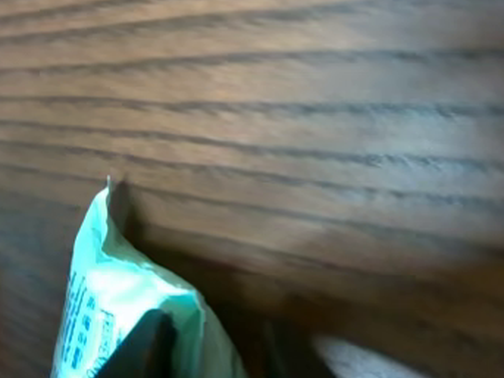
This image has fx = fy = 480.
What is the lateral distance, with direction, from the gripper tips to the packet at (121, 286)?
left: 2.1 centimetres
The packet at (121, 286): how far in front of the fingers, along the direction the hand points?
~0.8 centimetres
